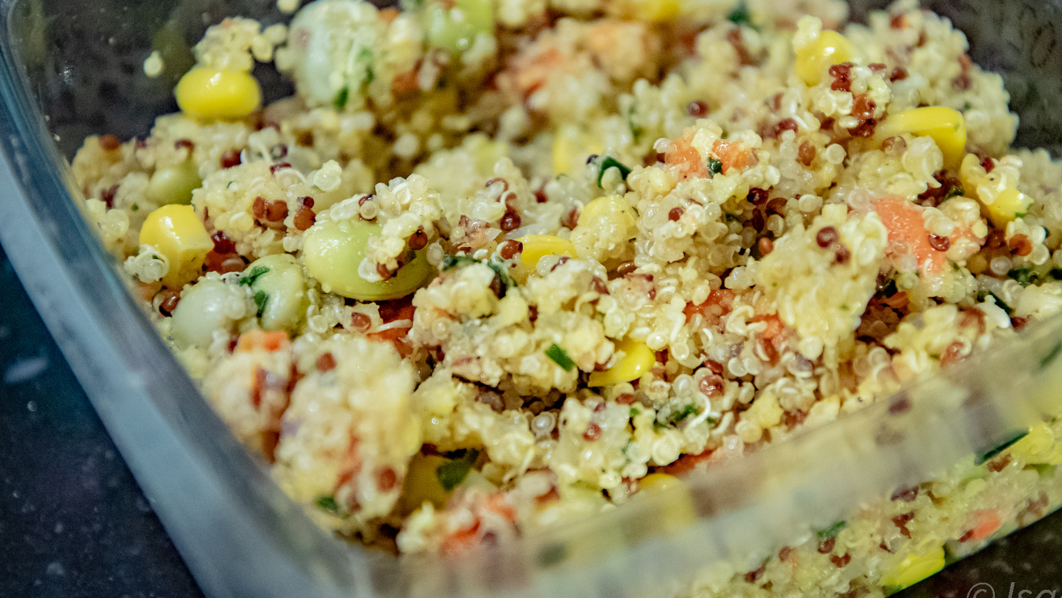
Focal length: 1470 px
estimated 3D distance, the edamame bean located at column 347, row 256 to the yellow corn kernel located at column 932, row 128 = 2.7 in
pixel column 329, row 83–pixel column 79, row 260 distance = 2.1 in
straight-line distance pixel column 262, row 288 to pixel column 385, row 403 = 1.2 in
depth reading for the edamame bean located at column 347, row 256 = 6.4 in
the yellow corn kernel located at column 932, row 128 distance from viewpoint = 6.8 in
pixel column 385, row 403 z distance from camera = 5.6 in
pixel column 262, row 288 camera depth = 6.5 in
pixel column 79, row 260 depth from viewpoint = 5.9 in
